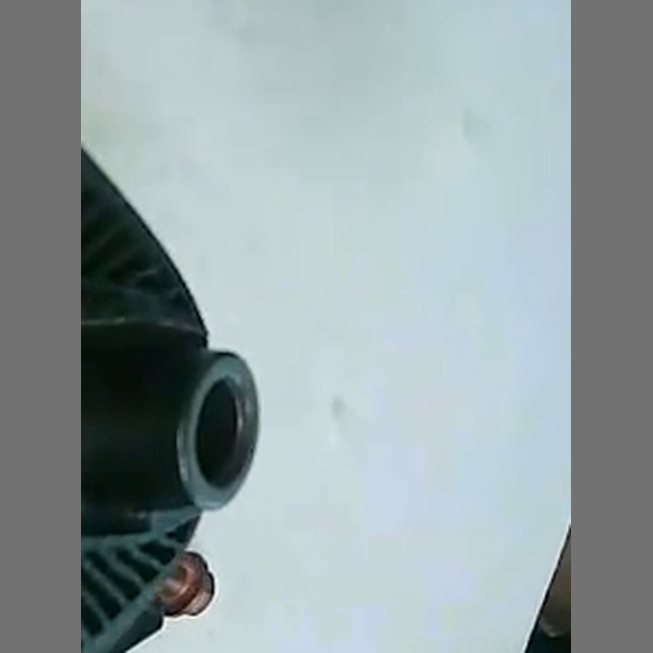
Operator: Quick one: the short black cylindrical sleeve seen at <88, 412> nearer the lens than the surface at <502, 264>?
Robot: Yes
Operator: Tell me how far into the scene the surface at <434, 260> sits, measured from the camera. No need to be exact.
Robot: 17 inches
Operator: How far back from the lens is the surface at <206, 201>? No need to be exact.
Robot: 13 inches
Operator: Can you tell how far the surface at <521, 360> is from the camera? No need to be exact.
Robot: 20 inches
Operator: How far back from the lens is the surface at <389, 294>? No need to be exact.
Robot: 16 inches
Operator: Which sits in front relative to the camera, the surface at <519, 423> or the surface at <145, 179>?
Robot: The surface at <145, 179>
